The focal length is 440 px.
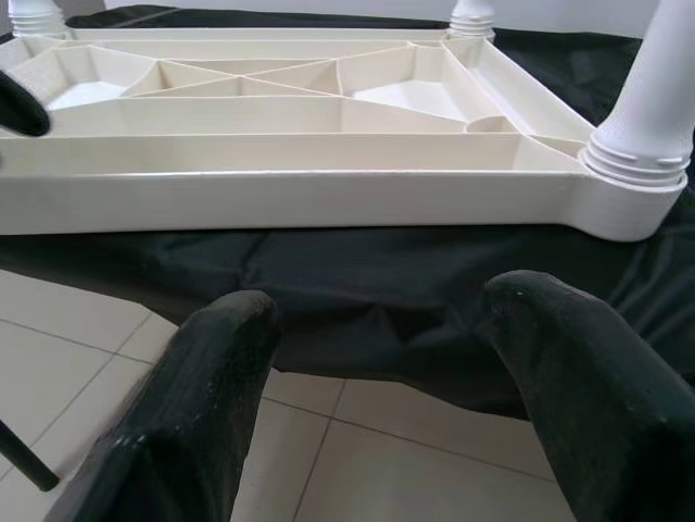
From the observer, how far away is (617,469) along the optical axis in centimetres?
6.0

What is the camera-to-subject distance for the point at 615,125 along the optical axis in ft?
0.709

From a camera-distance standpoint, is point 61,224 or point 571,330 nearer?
point 571,330

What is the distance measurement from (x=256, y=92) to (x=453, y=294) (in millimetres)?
235

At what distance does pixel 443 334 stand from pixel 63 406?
989 millimetres

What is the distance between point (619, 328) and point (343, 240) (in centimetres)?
17.5

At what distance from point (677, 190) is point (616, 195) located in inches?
1.10

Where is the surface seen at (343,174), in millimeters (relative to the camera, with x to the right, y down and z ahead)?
(-2, -40, 217)

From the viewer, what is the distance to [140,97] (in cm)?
30.2

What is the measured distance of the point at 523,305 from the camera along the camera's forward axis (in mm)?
86

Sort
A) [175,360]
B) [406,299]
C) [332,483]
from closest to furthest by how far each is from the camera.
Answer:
[175,360] → [406,299] → [332,483]

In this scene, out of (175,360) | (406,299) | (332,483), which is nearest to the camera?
(175,360)

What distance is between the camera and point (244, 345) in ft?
0.255

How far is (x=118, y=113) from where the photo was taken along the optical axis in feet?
0.973

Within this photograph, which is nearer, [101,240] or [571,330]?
[571,330]

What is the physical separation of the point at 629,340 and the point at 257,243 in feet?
0.630

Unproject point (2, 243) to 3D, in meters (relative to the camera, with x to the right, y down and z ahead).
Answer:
(-0.189, -0.006, 0.240)

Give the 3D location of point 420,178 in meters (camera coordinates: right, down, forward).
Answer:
(0.036, -0.038, 0.219)

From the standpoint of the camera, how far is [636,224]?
226 millimetres

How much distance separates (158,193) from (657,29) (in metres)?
0.242

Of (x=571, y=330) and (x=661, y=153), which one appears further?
(x=661, y=153)

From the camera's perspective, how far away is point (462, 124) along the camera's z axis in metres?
0.299

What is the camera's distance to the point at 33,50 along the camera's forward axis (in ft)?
1.405
